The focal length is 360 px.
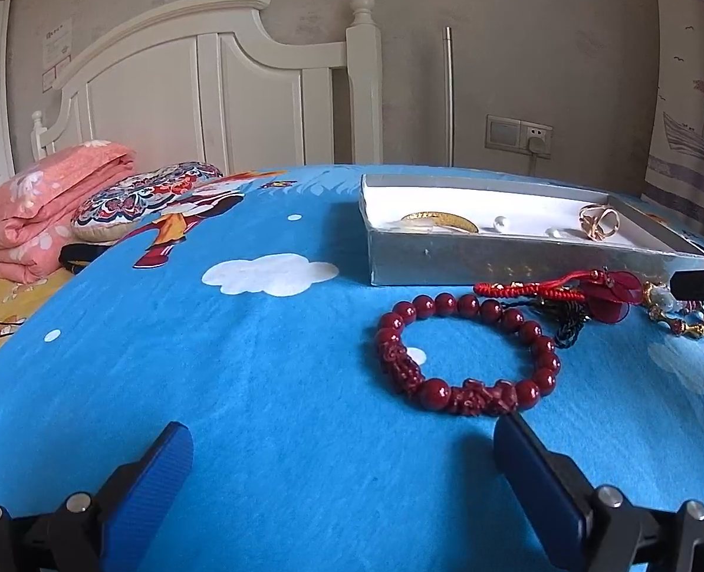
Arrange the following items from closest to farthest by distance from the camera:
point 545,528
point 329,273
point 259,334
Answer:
1. point 545,528
2. point 259,334
3. point 329,273

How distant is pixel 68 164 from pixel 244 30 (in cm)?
63.3

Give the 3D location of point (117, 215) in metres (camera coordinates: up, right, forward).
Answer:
(0.150, -0.455, 0.596)

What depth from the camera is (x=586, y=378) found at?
0.134 m

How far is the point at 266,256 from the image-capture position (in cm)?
25.4

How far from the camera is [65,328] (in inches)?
7.07

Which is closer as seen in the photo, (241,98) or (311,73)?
(311,73)

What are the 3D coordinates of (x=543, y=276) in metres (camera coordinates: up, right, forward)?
(0.008, 0.118, 0.203)

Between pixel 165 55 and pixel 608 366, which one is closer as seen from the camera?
pixel 608 366

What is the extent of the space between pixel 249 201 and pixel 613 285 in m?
0.360

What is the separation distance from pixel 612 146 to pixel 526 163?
26.7 cm

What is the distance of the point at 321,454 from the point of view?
11.0cm

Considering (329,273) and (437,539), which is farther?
(329,273)

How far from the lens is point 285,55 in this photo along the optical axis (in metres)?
0.808

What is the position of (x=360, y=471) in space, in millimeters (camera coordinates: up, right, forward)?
(-58, 3, 104)

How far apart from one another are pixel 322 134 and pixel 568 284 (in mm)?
838

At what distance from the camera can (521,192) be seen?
1.139 ft

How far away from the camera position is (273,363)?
152mm

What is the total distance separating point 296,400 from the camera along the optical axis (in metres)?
0.132

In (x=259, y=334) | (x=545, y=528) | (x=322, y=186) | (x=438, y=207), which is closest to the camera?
(x=545, y=528)

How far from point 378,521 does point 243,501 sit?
41mm

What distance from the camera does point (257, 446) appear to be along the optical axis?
0.112 meters

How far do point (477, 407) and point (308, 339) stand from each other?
8.3 centimetres
